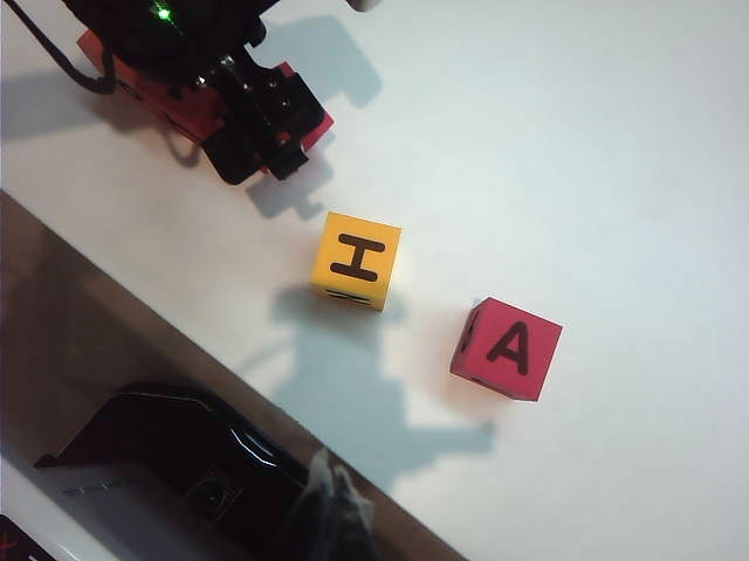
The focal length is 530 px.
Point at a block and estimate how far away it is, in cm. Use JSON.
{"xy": [508, 344], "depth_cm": 33.6}
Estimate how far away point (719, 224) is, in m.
0.411
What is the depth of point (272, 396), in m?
0.374
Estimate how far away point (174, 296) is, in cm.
38.6
